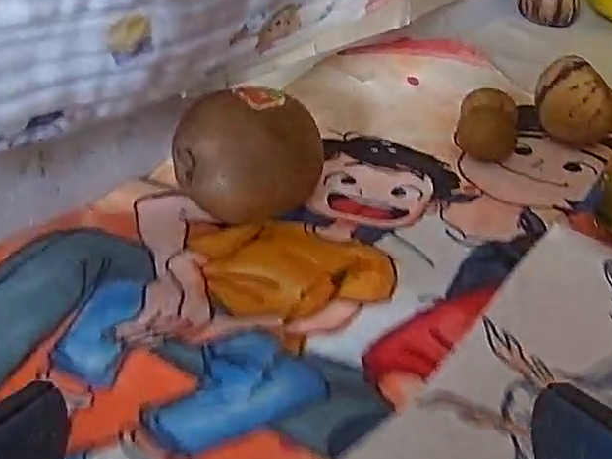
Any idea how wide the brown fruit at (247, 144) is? 6.1 cm
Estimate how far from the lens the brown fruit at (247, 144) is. 27.4 cm
